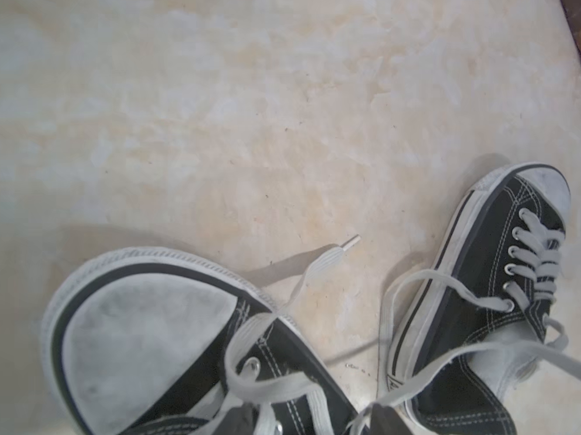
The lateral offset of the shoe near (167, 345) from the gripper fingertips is 0.056 metres to the left.
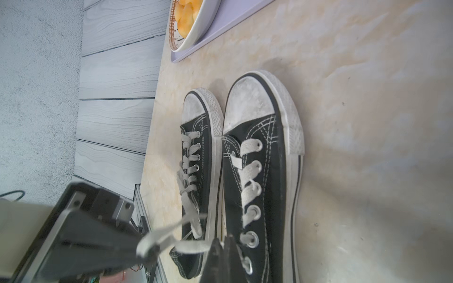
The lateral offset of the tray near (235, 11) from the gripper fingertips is 0.014 metres to the right.
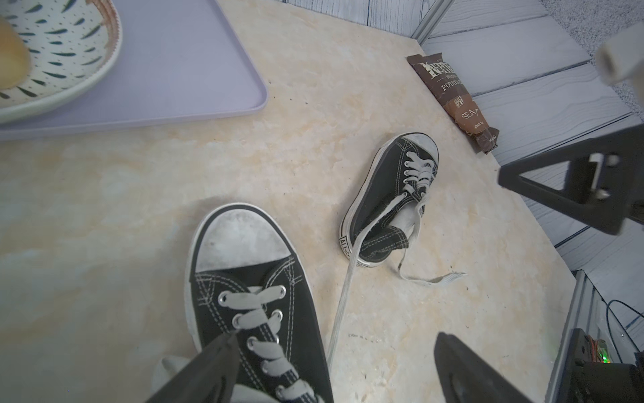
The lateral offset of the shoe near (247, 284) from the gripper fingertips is 0.058 metres to the left.
